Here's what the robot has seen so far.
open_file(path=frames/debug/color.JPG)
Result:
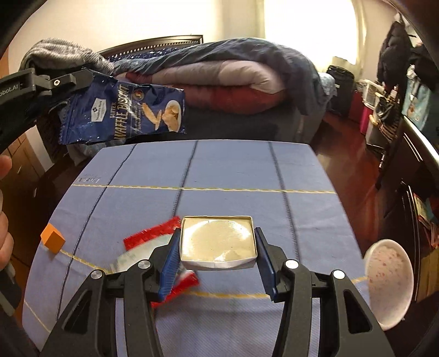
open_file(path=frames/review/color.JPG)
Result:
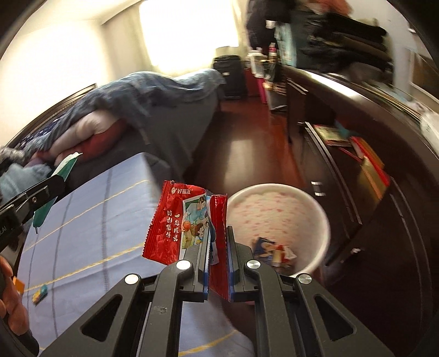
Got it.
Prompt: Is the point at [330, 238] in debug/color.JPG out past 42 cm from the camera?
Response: No

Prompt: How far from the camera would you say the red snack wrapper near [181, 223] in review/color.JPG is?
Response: The depth of the red snack wrapper near [181, 223] in review/color.JPG is 15.2 cm.

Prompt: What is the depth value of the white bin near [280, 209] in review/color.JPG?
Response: Seen from the camera, the white bin near [280, 209] in review/color.JPG lies at a depth of 39.6 cm.

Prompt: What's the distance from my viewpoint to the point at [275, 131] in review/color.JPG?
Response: Along the camera's viewing axis, the point at [275, 131] in review/color.JPG is 145.8 cm out.

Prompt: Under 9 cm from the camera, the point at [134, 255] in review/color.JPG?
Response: No

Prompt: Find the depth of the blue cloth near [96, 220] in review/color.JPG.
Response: The z-distance from the camera to the blue cloth near [96, 220] in review/color.JPG is 27.2 cm.

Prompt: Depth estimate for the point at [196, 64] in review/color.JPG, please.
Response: Relative to the camera, the point at [196, 64] in review/color.JPG sits at a depth of 228.0 cm.

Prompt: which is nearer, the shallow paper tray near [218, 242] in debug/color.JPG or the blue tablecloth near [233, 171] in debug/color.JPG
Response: When the shallow paper tray near [218, 242] in debug/color.JPG and the blue tablecloth near [233, 171] in debug/color.JPG are compared by distance to the camera, the closer is the shallow paper tray.

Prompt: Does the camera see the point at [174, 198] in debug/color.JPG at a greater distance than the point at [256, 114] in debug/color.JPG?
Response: No

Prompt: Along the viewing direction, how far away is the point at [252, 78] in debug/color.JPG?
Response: Looking through the camera, the point at [252, 78] in debug/color.JPG is about 35.4 cm away.

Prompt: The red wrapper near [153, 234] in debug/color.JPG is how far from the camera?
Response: The red wrapper near [153, 234] in debug/color.JPG appears at a camera distance of 20.7 cm.

